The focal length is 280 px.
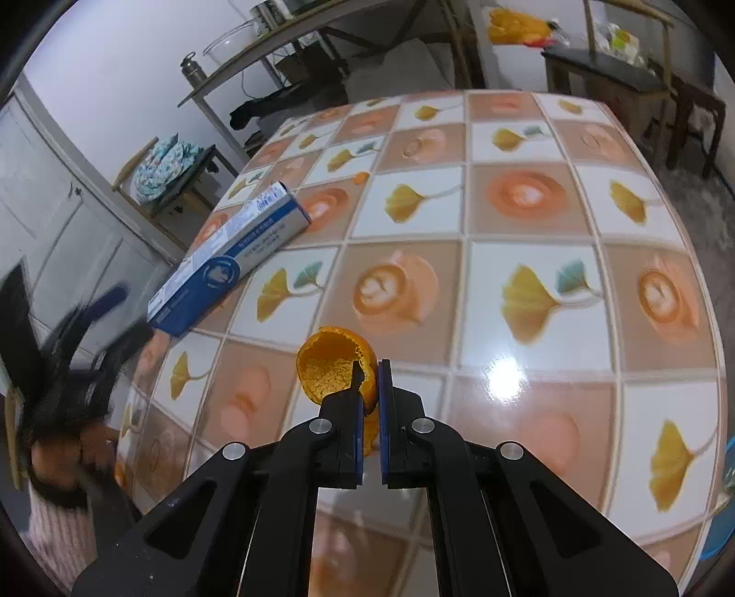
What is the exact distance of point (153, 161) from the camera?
0.95 m

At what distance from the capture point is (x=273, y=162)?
15.52 inches

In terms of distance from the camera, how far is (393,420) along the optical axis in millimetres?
81

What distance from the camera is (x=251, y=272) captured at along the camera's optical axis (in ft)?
0.85

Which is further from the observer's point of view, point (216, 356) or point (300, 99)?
point (300, 99)

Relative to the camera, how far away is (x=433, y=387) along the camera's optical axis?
14.7cm

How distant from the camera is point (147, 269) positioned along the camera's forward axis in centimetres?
132.6

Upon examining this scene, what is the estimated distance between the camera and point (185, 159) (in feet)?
3.36

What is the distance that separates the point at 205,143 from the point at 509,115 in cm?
162.2

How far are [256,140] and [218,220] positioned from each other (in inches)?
55.92

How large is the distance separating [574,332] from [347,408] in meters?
0.13

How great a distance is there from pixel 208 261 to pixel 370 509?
0.24m

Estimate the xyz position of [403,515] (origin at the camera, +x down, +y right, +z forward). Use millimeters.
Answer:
(112, 15, 116)

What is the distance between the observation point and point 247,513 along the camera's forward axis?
0.167ft

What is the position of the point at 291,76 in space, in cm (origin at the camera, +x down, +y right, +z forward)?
(-132.4, -49.2, 120.8)

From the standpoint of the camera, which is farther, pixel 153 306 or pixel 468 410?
pixel 153 306

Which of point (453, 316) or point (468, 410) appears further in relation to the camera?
point (453, 316)

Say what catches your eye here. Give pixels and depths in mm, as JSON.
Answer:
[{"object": "small orange scrap", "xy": [363, 176], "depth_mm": 273}, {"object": "orange peel", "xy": [329, 370], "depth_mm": 127}, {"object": "box", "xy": [232, 266], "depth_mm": 245}, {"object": "table", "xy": [528, 151], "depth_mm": 210}]
